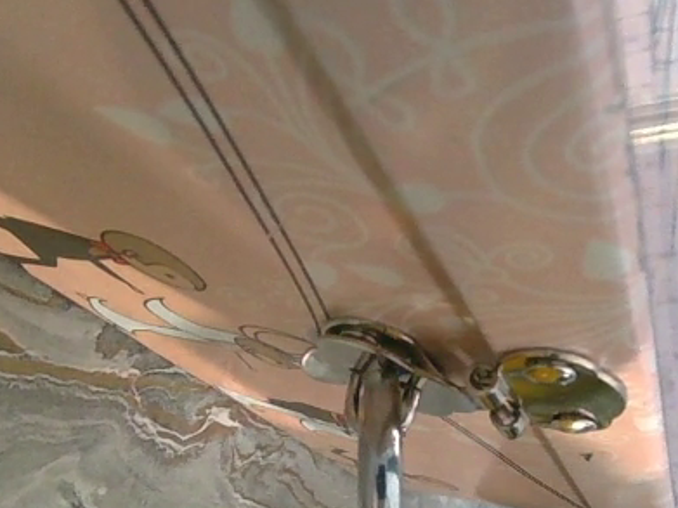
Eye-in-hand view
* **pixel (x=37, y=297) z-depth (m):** 0.105
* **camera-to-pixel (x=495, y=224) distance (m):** 0.061
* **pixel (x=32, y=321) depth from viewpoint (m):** 0.105
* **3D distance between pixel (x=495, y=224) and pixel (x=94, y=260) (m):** 0.061
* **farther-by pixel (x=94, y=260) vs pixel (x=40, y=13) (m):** 0.044
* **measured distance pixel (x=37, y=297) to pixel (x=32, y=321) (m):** 0.004
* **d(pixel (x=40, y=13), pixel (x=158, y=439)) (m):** 0.092
